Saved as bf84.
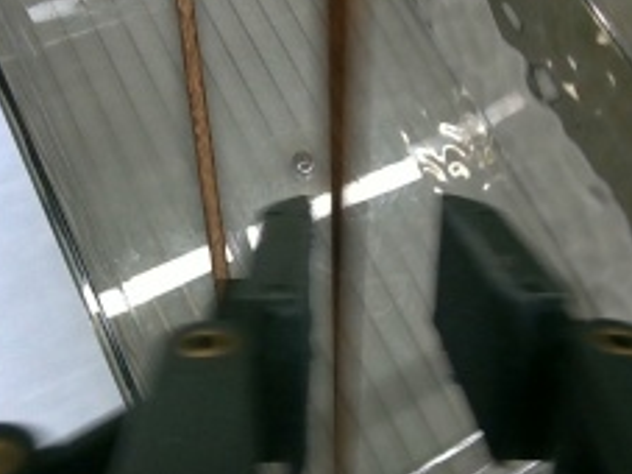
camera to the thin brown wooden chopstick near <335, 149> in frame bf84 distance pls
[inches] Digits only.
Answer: 8.8
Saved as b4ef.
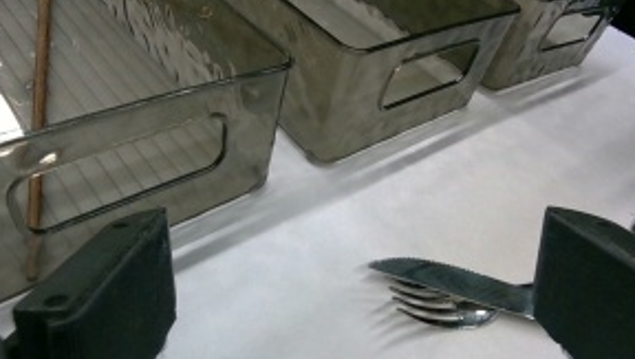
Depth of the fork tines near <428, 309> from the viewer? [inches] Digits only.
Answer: 8.7
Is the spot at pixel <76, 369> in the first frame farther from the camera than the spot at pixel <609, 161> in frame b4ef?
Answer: no
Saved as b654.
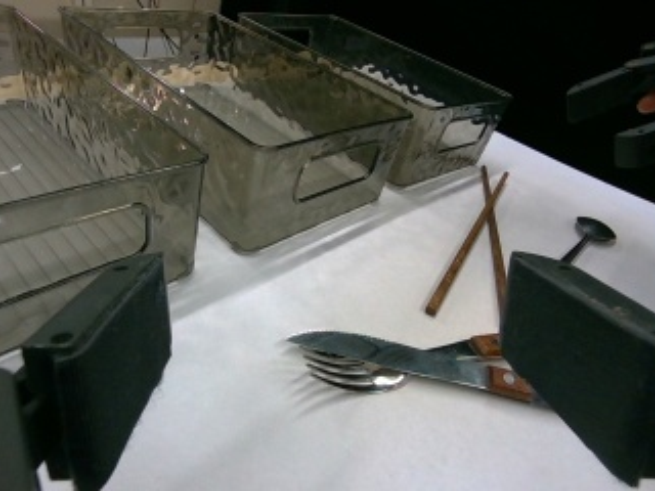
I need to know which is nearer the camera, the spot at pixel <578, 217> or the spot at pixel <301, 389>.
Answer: spot at pixel <301, 389>
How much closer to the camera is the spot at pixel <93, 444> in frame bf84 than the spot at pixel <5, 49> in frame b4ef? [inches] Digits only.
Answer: 8.8
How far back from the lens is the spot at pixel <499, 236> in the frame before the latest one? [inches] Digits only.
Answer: 10.5
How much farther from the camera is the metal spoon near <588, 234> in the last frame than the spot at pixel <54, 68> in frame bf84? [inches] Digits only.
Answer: 7.4
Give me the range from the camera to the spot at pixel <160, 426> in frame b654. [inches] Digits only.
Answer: 7.1
